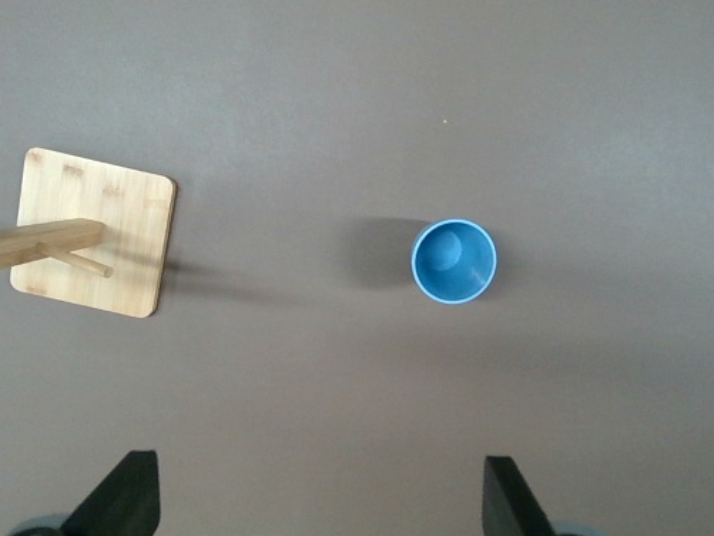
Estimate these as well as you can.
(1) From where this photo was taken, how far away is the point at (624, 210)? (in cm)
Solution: 61.3cm.
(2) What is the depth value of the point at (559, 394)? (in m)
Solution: 0.644m.
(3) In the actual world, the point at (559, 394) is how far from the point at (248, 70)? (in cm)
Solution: 50.5cm.
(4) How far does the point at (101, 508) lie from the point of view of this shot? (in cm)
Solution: 11.8cm.
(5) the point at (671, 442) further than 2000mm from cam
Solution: Nope.
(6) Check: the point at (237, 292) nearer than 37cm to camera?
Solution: Nope.
